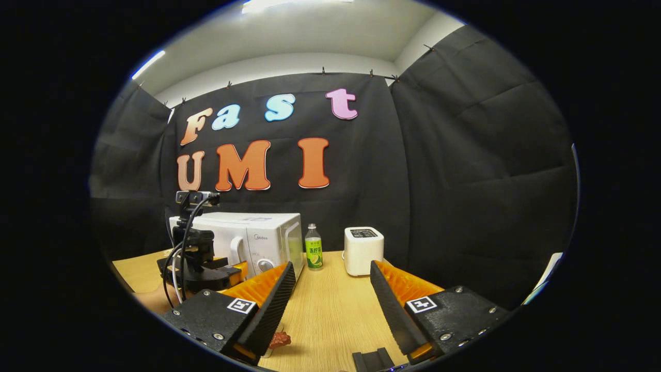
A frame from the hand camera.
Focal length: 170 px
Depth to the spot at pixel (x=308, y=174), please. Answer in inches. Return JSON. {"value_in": 31.8}
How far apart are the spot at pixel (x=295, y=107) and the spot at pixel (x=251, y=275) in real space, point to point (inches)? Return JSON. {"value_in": 36.7}
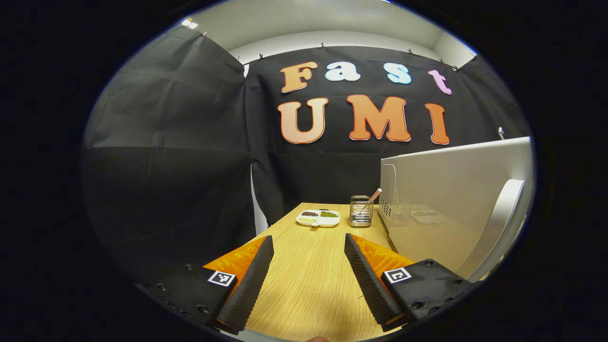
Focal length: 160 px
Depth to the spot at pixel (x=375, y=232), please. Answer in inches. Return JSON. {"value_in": 16.4}
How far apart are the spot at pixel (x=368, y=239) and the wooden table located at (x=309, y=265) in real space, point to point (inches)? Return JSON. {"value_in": 8.2}
